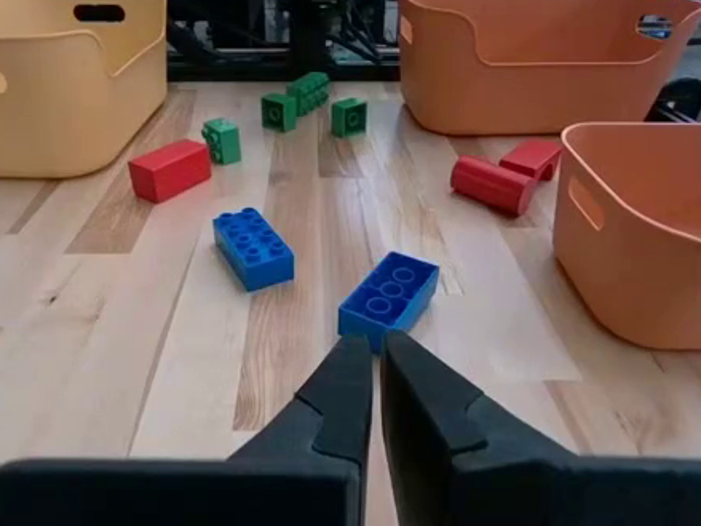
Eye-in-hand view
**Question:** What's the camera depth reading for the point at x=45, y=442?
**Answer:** Relative to the camera, the point at x=45, y=442 sits at a depth of 22.5 cm.

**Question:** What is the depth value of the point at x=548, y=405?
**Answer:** The depth at the point at x=548, y=405 is 25.7 cm.

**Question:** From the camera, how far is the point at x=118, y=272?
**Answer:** The estimated depth of the point at x=118, y=272 from the camera is 33.0 cm.

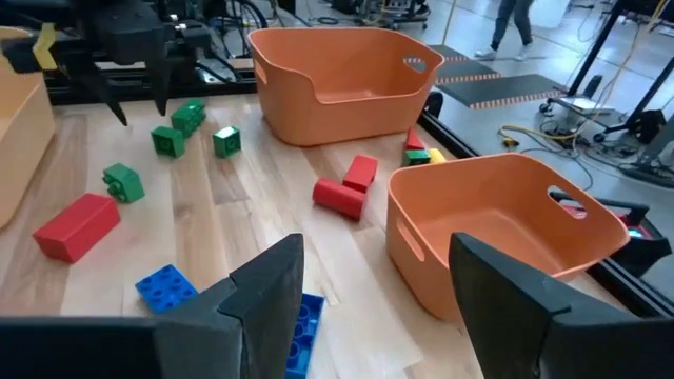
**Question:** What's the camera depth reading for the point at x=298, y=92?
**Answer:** Relative to the camera, the point at x=298, y=92 sits at a depth of 43.0 cm.

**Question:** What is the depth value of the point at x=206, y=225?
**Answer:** The depth at the point at x=206, y=225 is 36.2 cm.

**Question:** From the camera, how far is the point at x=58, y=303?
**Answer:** The estimated depth of the point at x=58, y=303 from the camera is 27.6 cm.

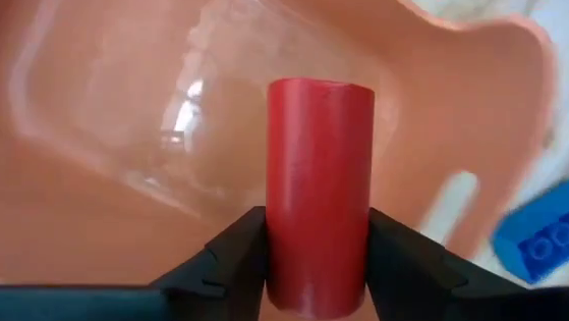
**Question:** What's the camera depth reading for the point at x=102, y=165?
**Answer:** Relative to the camera, the point at x=102, y=165 sits at a depth of 15.3 cm.

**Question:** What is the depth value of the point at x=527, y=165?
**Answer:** The depth at the point at x=527, y=165 is 10.8 cm.

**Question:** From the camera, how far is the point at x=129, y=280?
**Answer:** The estimated depth of the point at x=129, y=280 from the camera is 10.6 cm.

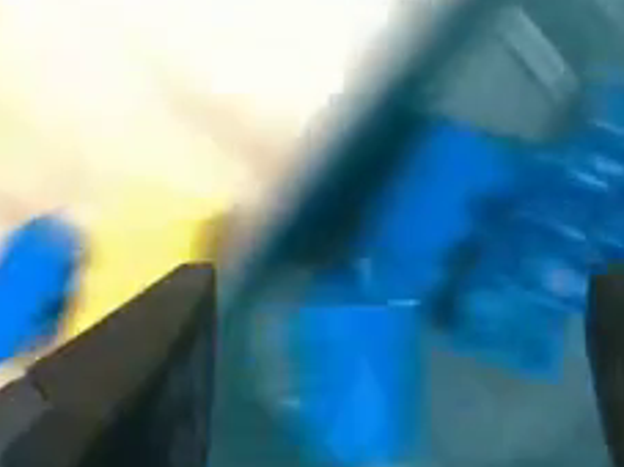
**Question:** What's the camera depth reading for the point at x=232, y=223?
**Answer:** Relative to the camera, the point at x=232, y=223 sits at a depth of 27.4 cm.

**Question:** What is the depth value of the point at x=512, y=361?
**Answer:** The depth at the point at x=512, y=361 is 25.8 cm.

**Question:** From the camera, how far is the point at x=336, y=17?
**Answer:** The estimated depth of the point at x=336, y=17 from the camera is 26.4 cm.

